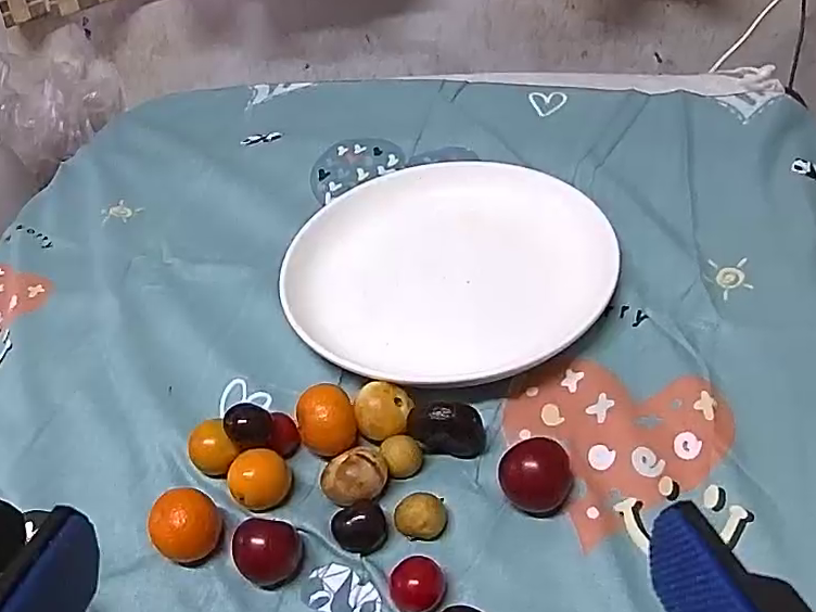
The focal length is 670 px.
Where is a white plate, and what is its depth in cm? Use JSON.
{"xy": [449, 271], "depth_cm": 52.7}
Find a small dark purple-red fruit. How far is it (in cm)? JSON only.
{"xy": [534, 472], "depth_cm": 35.7}
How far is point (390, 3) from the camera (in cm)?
118.0
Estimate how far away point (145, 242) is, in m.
0.637
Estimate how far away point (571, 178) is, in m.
0.583
